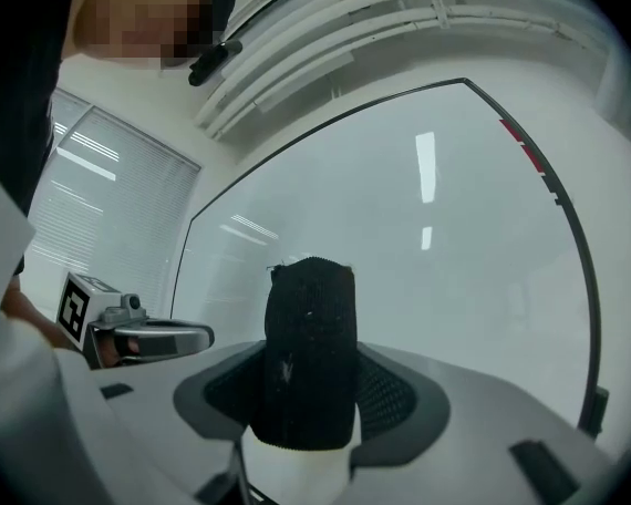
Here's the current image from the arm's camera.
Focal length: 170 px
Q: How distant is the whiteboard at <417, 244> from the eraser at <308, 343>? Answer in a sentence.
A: As the crow flies, the eraser at <308, 343> to the whiteboard at <417, 244> is 185 millimetres.
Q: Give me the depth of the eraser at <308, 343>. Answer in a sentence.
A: The z-distance from the camera to the eraser at <308, 343> is 81 millimetres.
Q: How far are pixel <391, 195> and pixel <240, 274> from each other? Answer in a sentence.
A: The distance separating pixel <391, 195> and pixel <240, 274> is roughly 350 millimetres.
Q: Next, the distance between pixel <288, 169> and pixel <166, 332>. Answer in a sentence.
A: Measured point to point, pixel <288, 169> and pixel <166, 332> are 404 millimetres apart.
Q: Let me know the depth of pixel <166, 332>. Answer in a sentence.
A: Pixel <166, 332> sits 115 millimetres from the camera.
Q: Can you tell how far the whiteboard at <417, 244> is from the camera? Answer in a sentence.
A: The estimated depth of the whiteboard at <417, 244> from the camera is 194 millimetres.
